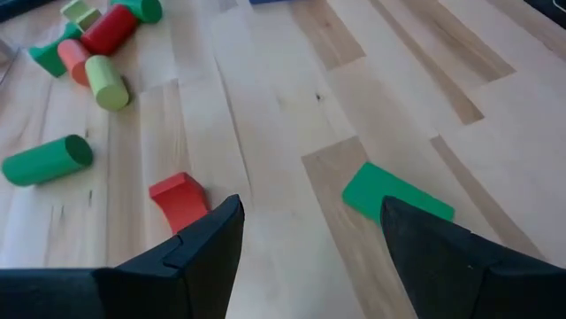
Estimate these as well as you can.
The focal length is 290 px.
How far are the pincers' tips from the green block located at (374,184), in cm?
roughly 8.7 centimeters
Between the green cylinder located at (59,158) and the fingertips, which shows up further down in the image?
the fingertips
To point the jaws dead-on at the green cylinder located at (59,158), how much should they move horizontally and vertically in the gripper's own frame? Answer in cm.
20.4 centimeters to the left and 2.4 centimeters down
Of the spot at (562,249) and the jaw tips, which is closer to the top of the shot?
the jaw tips
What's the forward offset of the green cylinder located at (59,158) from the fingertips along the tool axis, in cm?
roughly 13.1 centimeters
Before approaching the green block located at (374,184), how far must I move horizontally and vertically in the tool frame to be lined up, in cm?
4.6 centimeters to the right and 2.0 centimeters down
